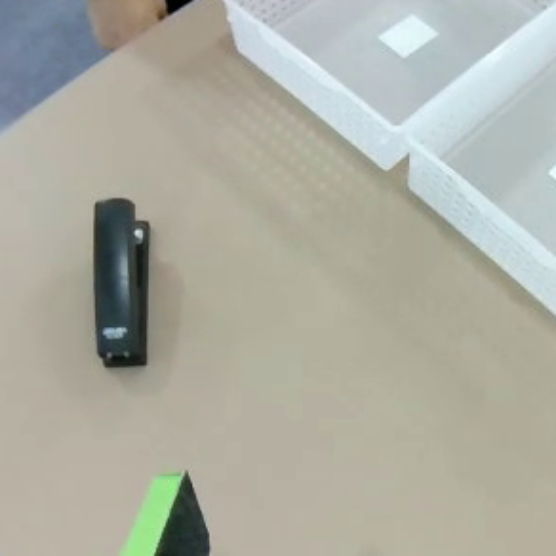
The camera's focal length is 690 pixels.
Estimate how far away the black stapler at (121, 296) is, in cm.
49.7
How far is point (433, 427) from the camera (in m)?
0.490
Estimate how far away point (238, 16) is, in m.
0.559
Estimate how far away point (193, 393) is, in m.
0.490
